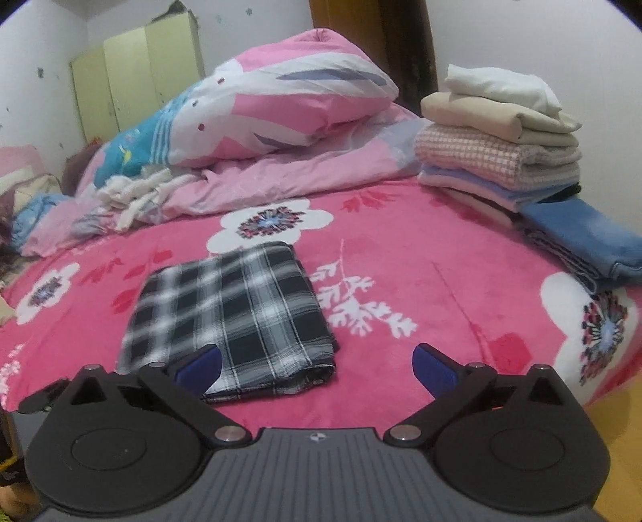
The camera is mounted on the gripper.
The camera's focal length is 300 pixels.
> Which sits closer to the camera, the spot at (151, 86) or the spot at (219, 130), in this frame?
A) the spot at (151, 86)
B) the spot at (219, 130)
B
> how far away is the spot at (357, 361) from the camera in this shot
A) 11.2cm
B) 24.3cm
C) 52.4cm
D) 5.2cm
B
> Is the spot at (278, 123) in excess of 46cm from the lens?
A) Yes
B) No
A
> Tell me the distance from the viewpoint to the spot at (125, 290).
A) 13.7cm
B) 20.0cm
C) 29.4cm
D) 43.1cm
D
